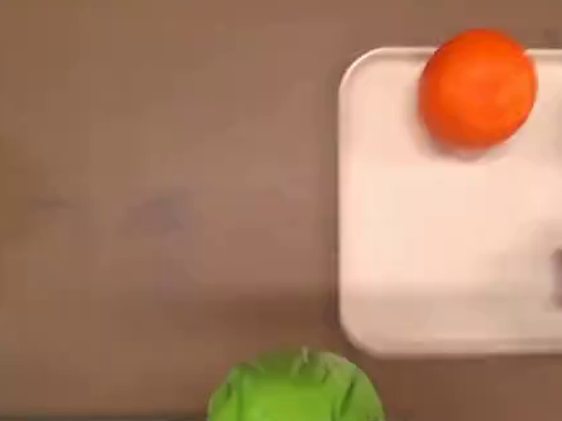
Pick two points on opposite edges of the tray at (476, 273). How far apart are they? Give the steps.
Physical span ≈ 22.6 cm
Opposite edges: (537, 50), (537, 353)
Span in pixels = 353 - 50 = 303 px
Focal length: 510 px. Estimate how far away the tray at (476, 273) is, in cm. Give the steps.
Depth = focal length · physical span / span in pixels = 510 · 22.6 / 303 = 38.0 cm
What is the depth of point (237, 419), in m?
0.125
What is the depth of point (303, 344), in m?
0.383
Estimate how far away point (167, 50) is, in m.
0.360
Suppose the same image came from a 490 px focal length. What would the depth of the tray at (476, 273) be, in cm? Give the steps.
Depth = focal length · physical span / span in pixels = 490 · 22.6 / 303 = 36.5 cm
